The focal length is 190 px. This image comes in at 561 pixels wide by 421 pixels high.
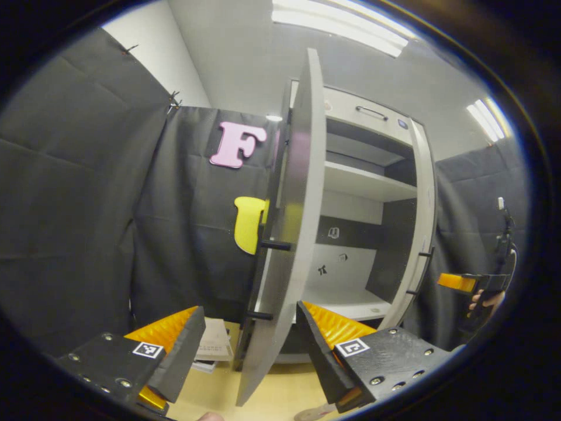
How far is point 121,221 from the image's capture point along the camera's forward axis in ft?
2.17

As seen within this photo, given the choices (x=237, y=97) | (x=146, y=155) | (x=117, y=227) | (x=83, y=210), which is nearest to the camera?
(x=83, y=210)

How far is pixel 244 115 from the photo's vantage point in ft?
3.62

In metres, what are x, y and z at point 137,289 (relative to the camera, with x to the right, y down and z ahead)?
(-0.752, 0.498, 0.712)

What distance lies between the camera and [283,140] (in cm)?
44.7

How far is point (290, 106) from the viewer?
1.483 ft

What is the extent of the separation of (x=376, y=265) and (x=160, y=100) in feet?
5.42

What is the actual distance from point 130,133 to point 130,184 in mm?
324

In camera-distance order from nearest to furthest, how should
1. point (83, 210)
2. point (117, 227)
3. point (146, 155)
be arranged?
point (83, 210)
point (117, 227)
point (146, 155)

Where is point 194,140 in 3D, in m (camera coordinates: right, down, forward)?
(-0.502, -0.490, 0.974)

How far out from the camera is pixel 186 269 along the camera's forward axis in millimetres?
846

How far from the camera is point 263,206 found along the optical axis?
1.02 meters

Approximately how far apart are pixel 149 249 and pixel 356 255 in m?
1.00

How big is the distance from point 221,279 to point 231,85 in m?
2.70

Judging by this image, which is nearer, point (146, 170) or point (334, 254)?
point (334, 254)

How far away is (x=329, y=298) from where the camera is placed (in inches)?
26.78

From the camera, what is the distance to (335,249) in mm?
703

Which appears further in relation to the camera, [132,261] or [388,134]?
[132,261]

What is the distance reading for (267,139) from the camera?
1.11m

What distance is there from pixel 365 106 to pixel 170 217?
3.374 ft

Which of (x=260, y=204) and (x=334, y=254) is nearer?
(x=334, y=254)

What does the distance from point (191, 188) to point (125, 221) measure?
1.359ft

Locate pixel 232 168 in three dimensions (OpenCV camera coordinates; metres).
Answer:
(-0.266, -0.278, 1.021)
